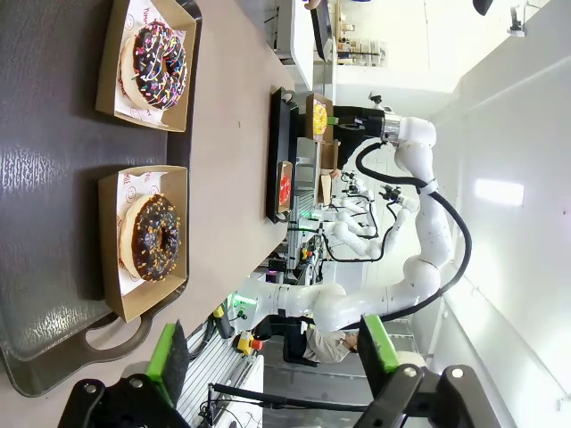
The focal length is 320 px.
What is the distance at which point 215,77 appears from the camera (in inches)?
19.39

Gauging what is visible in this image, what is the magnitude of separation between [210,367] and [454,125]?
4222mm

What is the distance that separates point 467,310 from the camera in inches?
124.22

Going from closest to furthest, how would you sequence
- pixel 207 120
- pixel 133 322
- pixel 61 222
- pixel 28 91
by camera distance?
pixel 28 91, pixel 61 222, pixel 133 322, pixel 207 120

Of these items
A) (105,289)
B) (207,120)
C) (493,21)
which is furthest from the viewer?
(493,21)

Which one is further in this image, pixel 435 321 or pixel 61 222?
pixel 435 321

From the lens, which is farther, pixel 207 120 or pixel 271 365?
pixel 271 365

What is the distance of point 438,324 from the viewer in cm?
395.1

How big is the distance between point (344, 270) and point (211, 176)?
8.246ft

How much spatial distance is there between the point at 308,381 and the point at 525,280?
2984mm

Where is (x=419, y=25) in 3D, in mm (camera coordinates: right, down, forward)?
(1934, -2778, 3790)

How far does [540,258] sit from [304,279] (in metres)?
1.96

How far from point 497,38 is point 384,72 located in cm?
181.0

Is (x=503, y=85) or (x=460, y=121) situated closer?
(x=503, y=85)

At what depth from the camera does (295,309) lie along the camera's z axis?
1073 millimetres

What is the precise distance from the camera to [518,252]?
2260 millimetres

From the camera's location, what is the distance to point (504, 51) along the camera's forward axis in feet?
7.67

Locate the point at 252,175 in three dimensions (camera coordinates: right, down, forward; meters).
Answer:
(-0.077, -0.099, 0.739)

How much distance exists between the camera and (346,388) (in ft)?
12.50

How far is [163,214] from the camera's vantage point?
32.8 cm

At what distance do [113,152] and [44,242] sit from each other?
11.5 cm

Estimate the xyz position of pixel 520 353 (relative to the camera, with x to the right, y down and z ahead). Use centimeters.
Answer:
(190.9, 109.9, 195.9)

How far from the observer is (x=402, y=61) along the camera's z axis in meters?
4.02
